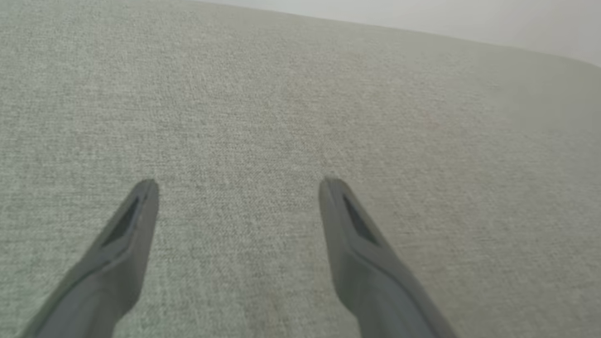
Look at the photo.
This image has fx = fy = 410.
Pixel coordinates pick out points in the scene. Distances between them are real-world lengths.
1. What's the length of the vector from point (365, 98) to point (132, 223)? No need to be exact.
Approximately 19 centimeters.
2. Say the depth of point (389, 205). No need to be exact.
I'd estimate 18 centimeters.
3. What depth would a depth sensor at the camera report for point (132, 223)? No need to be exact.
Somewhere near 9 centimeters.
